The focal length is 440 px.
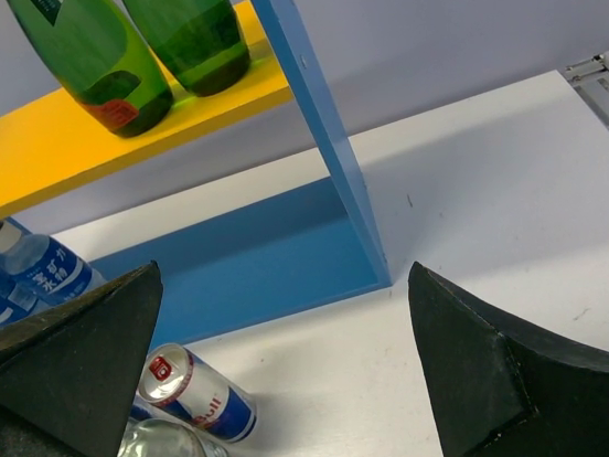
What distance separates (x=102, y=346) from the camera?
0.107m

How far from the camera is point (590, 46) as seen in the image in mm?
603

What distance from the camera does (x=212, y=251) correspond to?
2.039 feet

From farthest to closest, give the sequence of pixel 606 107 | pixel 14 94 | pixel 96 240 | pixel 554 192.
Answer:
pixel 96 240
pixel 14 94
pixel 606 107
pixel 554 192

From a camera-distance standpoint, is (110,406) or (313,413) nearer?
(110,406)

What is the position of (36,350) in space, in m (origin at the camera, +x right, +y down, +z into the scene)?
(-0.051, 0.023, 0.081)

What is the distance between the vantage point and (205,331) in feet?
1.761

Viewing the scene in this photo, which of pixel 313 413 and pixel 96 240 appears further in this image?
pixel 96 240

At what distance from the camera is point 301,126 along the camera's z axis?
674 millimetres

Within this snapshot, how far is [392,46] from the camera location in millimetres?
593

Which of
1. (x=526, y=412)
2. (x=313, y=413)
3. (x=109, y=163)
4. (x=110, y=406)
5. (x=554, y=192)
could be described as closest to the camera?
(x=526, y=412)

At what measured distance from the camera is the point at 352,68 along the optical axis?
0.614 m

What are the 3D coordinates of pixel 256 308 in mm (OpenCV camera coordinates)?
(-59, 97, 531)

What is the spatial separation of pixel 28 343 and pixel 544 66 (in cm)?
71.7

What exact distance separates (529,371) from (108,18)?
320mm

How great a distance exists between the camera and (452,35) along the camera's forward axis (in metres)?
0.584

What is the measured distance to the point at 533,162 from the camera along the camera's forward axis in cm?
52.7

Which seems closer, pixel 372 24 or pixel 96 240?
pixel 372 24

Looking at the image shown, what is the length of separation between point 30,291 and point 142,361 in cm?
48.3

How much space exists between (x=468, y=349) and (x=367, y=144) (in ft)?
1.918

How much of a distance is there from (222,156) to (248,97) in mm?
411

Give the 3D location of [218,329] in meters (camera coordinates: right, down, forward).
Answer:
(-0.105, 0.124, 0.532)

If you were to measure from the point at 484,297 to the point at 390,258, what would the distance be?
4.50 inches
